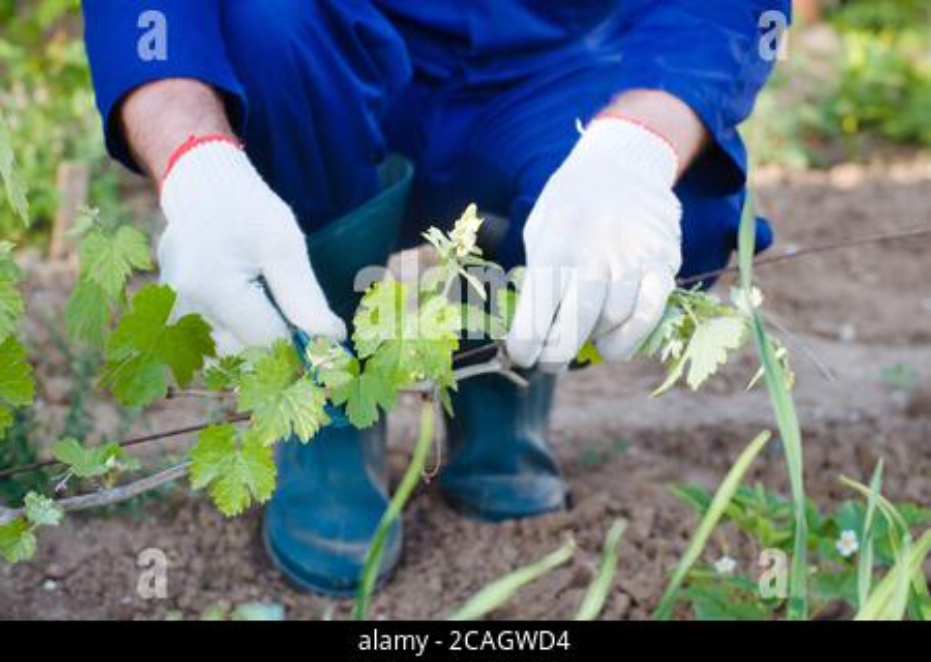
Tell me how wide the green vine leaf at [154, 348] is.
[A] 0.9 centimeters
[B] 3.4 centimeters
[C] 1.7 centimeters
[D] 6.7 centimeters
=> D
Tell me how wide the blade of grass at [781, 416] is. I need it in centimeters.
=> 1.3 centimeters
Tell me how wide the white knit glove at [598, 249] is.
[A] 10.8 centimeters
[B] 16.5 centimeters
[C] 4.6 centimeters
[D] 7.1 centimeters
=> A
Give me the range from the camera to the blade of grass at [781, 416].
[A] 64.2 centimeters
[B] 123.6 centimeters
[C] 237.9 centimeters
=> B
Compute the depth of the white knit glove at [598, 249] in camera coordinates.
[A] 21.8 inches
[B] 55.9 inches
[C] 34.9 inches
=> B
